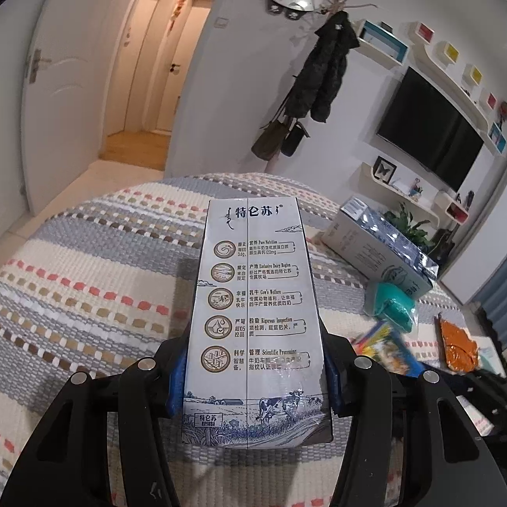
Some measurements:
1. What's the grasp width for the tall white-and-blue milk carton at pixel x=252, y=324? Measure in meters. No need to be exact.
about 0.06 m
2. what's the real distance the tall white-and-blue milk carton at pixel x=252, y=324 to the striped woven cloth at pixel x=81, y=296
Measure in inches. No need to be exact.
about 5 in
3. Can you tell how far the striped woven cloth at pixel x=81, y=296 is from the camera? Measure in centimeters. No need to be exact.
about 13 cm
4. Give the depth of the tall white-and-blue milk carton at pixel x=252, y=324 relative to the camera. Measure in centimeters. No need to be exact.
about 10 cm
